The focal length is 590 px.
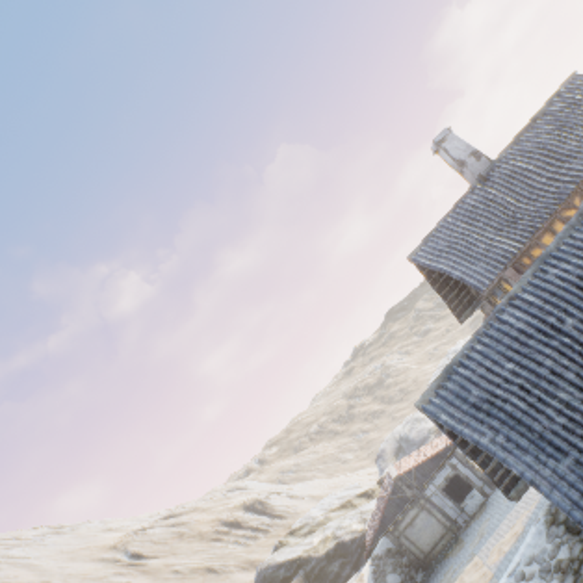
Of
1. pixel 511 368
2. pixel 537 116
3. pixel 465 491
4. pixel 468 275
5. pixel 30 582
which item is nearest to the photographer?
pixel 511 368

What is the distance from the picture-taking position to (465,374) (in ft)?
34.8

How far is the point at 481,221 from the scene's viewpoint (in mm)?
20812

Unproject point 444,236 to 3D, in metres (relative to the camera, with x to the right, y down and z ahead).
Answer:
(5.76, -1.98, 21.46)

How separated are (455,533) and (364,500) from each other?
17.9 meters

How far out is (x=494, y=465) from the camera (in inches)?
465

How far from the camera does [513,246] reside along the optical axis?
750 inches

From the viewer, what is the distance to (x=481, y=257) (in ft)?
64.6

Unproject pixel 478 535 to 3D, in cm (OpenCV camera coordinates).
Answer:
(887, 1158, 2635)

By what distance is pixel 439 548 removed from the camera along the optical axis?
29.5 m

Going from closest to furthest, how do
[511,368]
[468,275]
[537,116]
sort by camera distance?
[511,368], [468,275], [537,116]

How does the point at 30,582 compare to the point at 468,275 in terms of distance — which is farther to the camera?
the point at 30,582

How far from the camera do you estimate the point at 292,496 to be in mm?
74646

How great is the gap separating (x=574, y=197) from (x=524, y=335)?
37.2 ft

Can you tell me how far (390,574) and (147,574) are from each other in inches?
1935

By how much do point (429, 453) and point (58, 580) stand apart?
196ft

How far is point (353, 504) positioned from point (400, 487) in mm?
17560

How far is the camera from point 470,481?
2999 centimetres

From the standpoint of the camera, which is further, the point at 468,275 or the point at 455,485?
the point at 455,485

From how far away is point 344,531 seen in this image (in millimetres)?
41749

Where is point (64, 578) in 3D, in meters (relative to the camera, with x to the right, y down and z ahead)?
(-26.24, 34.29, 73.70)

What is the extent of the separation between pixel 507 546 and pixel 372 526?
542 inches

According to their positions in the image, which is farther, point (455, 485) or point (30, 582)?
point (30, 582)
